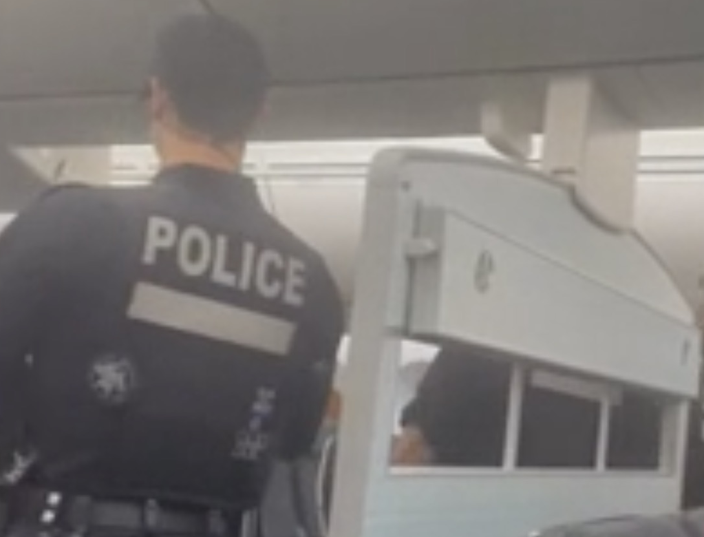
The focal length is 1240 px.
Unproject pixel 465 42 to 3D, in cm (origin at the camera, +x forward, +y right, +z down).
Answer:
(246, 23, -45)

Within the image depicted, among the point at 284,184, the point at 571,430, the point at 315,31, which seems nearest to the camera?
the point at 571,430

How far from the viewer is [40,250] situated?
5.27 feet

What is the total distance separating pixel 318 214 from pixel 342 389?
94.9 inches

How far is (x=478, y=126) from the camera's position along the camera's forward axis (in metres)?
2.96

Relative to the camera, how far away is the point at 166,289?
66.8 inches

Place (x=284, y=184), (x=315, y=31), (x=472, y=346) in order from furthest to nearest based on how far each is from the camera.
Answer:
(x=284, y=184)
(x=315, y=31)
(x=472, y=346)

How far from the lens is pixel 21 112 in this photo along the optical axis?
10.3ft

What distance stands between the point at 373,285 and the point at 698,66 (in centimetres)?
129

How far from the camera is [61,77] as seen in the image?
9.52ft

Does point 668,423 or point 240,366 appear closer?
point 240,366

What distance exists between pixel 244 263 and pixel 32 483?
423 mm

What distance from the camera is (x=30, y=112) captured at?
313cm

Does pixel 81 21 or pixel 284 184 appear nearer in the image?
pixel 81 21

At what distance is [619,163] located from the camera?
2.60 m

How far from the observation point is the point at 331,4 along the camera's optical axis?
2.37m

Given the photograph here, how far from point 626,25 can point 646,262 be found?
17.5 inches

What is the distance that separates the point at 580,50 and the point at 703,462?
96 cm

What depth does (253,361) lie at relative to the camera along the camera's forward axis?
70.6 inches

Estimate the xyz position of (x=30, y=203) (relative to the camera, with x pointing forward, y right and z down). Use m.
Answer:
(1.69, -0.44, -0.09)

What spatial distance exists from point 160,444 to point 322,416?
352mm

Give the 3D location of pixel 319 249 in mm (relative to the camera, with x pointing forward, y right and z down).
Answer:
(3797, -99, -58)
